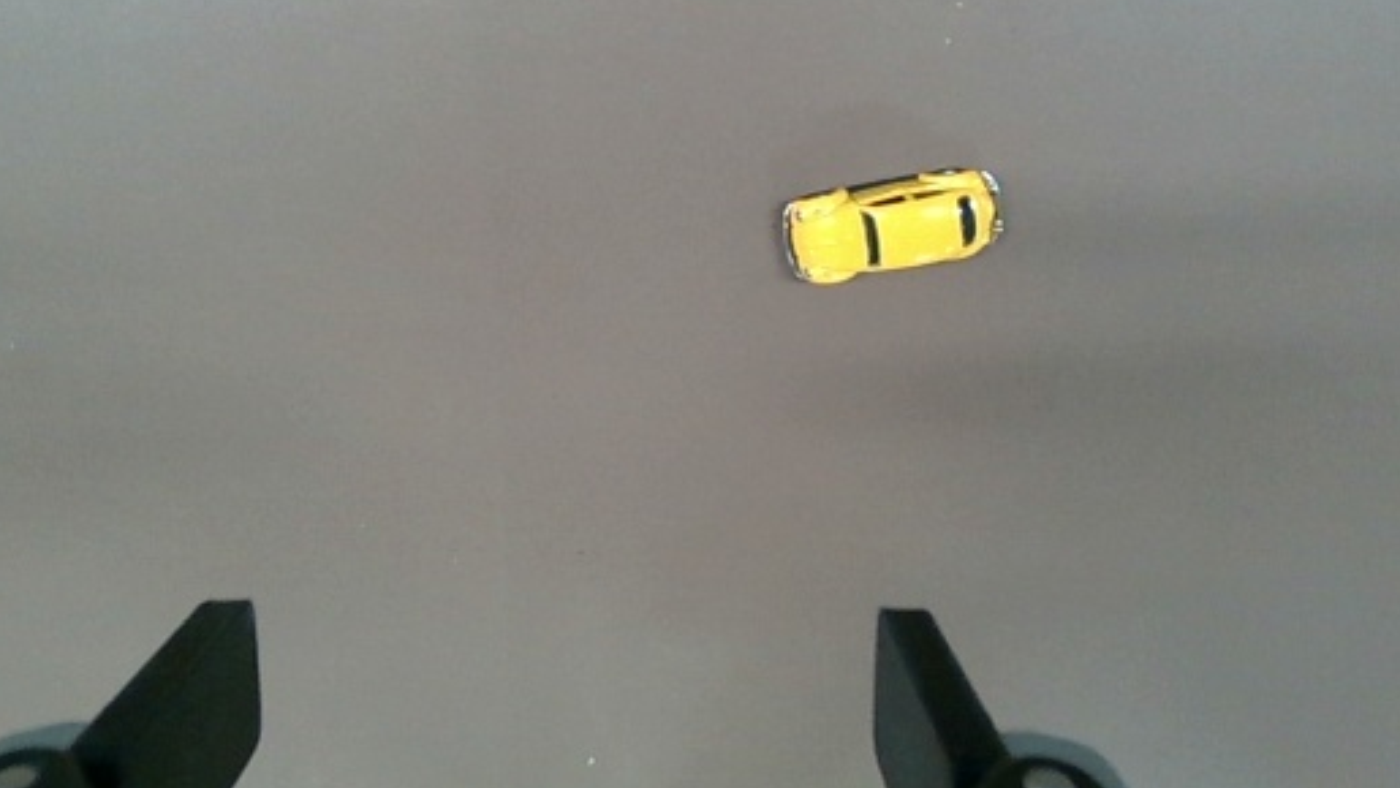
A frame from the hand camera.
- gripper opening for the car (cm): 4.9
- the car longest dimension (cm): 11.1
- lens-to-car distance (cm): 53.2
